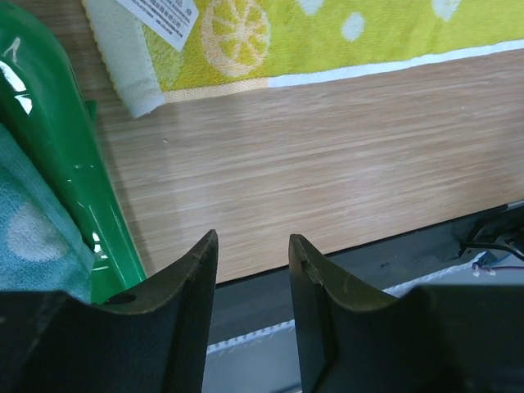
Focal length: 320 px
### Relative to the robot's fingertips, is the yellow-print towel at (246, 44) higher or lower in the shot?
higher

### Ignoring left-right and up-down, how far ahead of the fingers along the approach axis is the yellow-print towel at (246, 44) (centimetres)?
7.9

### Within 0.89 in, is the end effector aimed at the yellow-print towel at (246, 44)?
no

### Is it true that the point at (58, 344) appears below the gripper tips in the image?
yes

